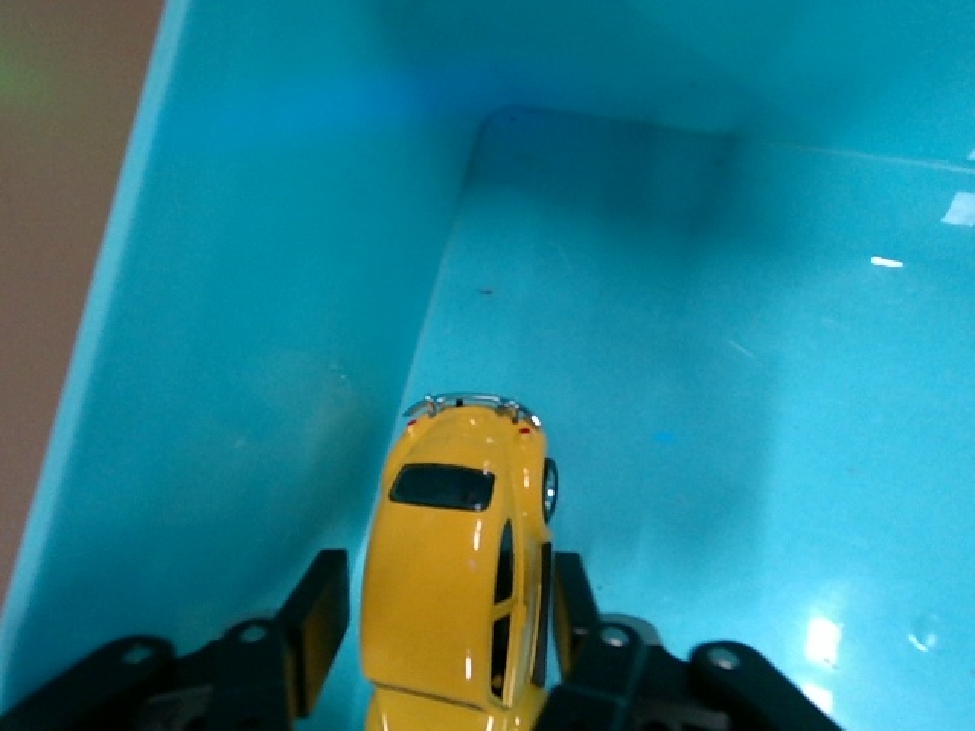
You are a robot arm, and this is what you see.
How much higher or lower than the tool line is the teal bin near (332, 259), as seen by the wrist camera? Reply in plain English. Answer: Offset is 8.8 cm up.
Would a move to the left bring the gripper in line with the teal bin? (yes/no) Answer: yes
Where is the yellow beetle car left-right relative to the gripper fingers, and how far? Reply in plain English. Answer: Around 0.3 cm to the right.
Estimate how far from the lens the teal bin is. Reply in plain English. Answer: That's 14.4 cm.
